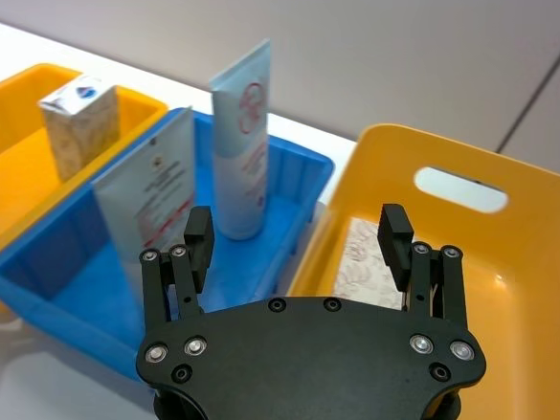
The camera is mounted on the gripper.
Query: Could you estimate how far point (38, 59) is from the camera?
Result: Roughly 53.4 cm.
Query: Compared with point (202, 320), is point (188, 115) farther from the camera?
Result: yep
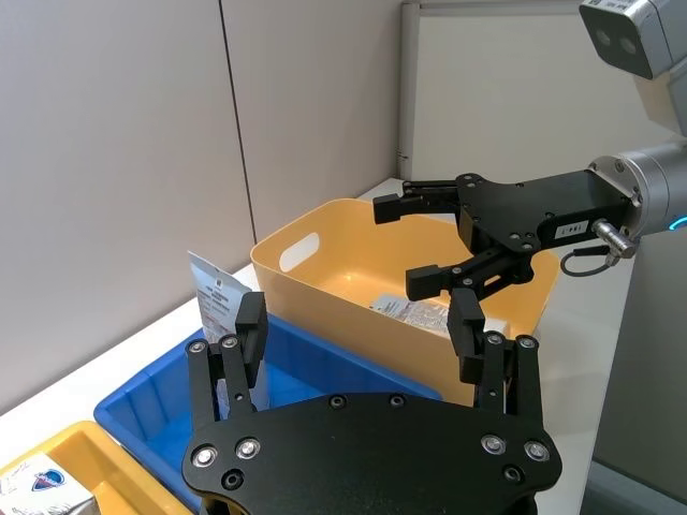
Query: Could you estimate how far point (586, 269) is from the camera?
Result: Roughly 66.4 cm.
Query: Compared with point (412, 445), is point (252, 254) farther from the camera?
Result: yep
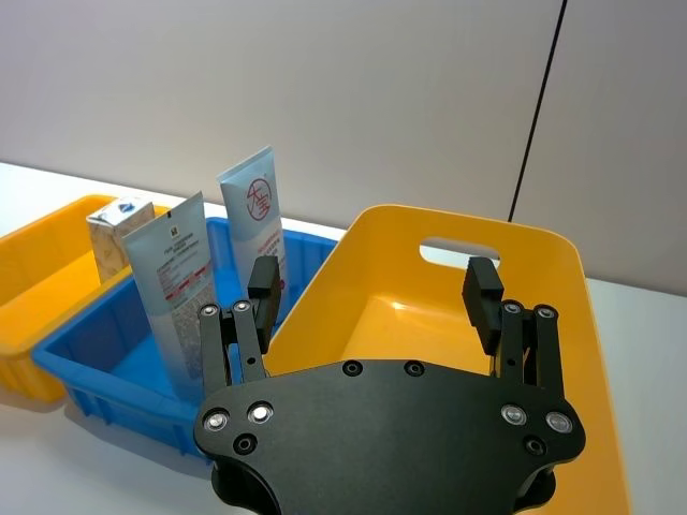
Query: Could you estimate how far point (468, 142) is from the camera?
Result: Roughly 48.6 cm.
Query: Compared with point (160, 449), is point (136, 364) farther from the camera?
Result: yep
